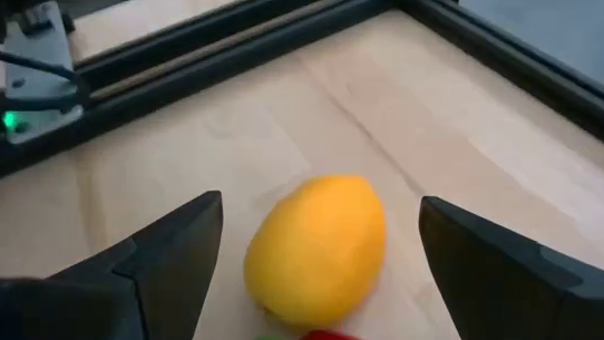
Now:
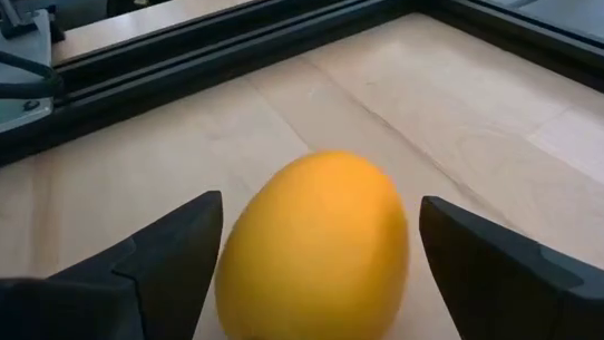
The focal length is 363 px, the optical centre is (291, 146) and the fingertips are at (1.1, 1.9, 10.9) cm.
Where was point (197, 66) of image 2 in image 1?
[201, 69]
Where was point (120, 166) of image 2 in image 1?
[145, 159]
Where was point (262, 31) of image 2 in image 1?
[257, 33]
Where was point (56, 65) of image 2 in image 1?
[77, 65]
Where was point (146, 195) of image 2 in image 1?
[169, 186]
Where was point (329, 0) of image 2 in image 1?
out of view
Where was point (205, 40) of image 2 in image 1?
[207, 38]
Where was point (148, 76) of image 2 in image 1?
[161, 79]
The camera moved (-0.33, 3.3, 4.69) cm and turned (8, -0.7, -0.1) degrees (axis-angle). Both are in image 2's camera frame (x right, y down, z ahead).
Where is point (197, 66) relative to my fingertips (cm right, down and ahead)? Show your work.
Same point in image 1: (201, 69)
Lens distortion: small
Without the rotation = (201, 69) rotated by (-8, 0.7, 0.1) degrees = (207, 121)
Disparity in y = 121 - 66 = 55 px
Pixels from centre = 121 - 146 = -25 px
Depth = (focal length * move down - pixels from centre * move ahead) / disparity = (363 * 3.3 - (-25) * 4.69) / 55 = (1197.9 - (-117.25)) / 55 = 1315.15 / 55 = 23.9 cm
Right of the camera = (x - centre x) * depth / focal length = (197 - 291) * 23.9 / 363 = -6.2 cm
Down from the camera = (y - centre y) * depth / focal length = (66 - 146) * 23.9 / 363 = -5.3 cm
Offset = (right, down, depth) - fingertips = (-6.2, -5.3, 23.9) - (1.1, 1.9, 10.9) = (-7.3, -7.2, 13.0) cm
Between the fingers? no
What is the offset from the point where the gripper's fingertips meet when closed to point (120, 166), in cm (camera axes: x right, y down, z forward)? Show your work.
Same point in image 1: (145, 159)
Lens distortion: small
Without the rotation = (145, 159) rotated by (-8, 0.7, 0.1) degrees = (148, 210)
Disparity in y = 210 - 166 = 44 px
Pixels from centre = 210 - 146 = 64 px
Depth = (focal length * move down - pixels from centre * move ahead) / disparity = (363 * 3.3 - 64 * 4.69) / 44 = (1197.9 - 300.16) / 44 = 897.74 / 44 = 20.4 cm
Right of the camera = (x - centre x) * depth / focal length = (120 - 291) * 20.4 / 363 = -9.6 cm
Down from the camera = (y - centre y) * depth / focal length = (166 - 146) * 20.4 / 363 = 1.1 cm
Offset = (right, down, depth) - fingertips = (-9.6, 1.1, 20.4) - (1.1, 1.9, 10.9) = (-10.7, -0.8, 9.5) cm
Between the fingers? no
